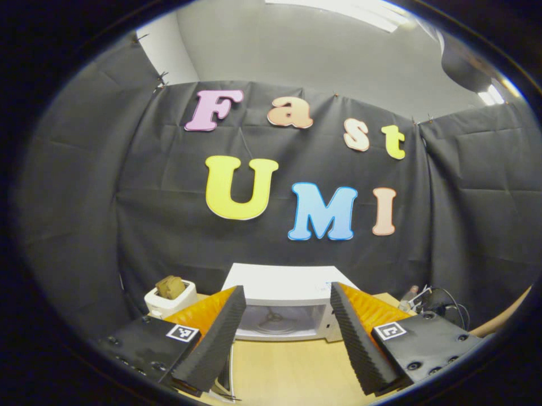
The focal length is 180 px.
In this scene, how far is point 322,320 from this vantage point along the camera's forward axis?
44.8 centimetres

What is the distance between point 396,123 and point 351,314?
1.54 meters

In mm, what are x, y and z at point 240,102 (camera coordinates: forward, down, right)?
(917, -684, -200)

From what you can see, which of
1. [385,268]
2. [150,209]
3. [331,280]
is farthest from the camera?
[385,268]

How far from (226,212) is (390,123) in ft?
4.44

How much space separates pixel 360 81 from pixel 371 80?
22.7cm

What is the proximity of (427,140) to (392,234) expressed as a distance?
0.92 metres

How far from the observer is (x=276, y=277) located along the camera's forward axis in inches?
22.14

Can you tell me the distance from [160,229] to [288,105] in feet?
3.47

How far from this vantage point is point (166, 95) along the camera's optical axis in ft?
2.69

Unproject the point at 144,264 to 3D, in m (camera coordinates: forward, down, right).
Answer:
(0.686, 0.340, -0.642)

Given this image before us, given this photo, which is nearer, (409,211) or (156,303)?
(156,303)

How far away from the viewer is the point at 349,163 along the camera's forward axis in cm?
93.1

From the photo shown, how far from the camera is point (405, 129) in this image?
101.8 cm

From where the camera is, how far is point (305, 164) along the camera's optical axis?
2.965 ft

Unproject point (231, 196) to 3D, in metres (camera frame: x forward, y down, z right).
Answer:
(0.833, -0.035, -0.188)

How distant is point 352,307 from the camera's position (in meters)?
0.09

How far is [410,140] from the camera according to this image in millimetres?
996

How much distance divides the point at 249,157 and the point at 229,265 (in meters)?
0.60

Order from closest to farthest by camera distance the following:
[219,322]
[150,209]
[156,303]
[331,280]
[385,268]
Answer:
[219,322] → [156,303] → [331,280] → [150,209] → [385,268]

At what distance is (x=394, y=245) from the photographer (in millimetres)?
901

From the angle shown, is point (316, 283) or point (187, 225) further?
point (187, 225)

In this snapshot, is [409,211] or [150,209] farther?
[409,211]
